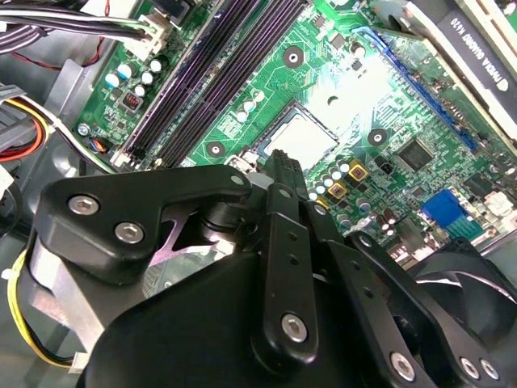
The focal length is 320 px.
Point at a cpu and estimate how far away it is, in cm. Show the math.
Pixel: (303, 137)
Endpoints: (279, 128), (318, 162)
Apparent span = √((318 - 279)² + (162 - 128)²) = 52 px
True span ≈ 3.4 cm
Depth = focal length · true span / apparent span = 320 · 3.4 / 52 = 20.9 cm
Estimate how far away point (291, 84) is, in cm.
19.0
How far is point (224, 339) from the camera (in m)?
0.062
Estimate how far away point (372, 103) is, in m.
0.196
